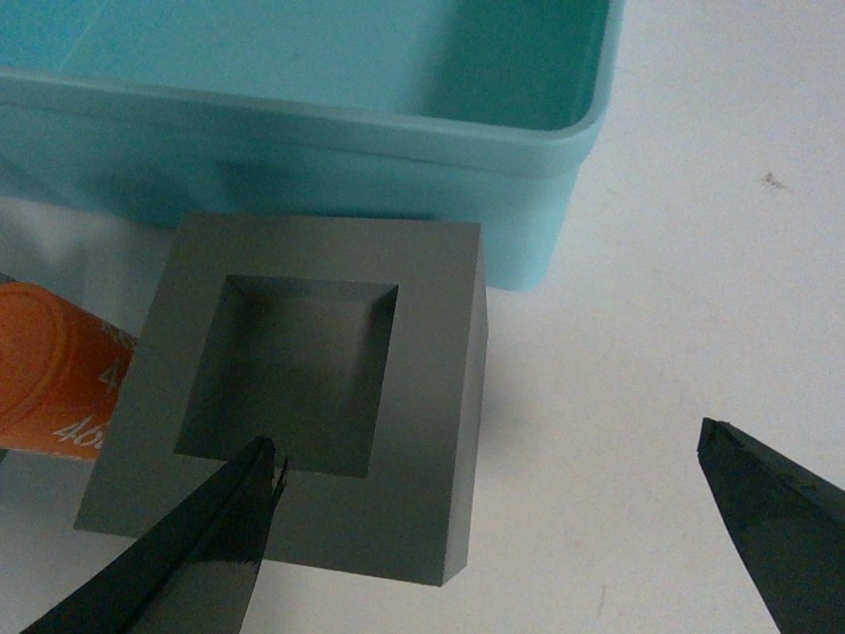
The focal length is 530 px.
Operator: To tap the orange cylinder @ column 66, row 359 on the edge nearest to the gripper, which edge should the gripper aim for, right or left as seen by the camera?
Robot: right
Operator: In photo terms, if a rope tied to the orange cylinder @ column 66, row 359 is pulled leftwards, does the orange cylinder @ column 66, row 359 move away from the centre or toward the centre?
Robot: away from the centre
